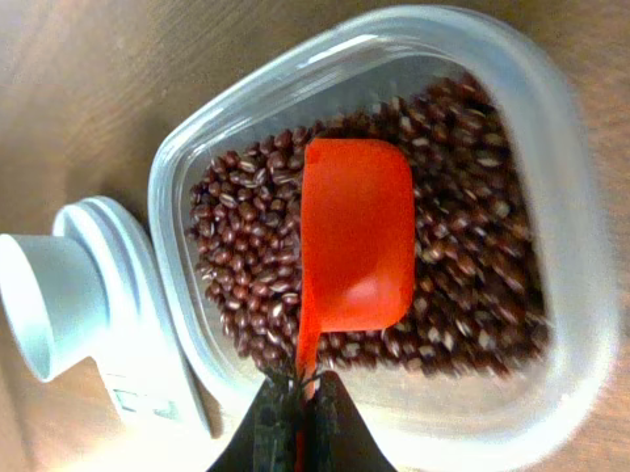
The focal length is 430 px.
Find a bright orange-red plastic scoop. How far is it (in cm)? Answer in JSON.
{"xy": [357, 201], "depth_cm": 12.2}
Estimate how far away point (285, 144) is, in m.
0.158
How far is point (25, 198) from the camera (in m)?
0.571
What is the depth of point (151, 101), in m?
0.314
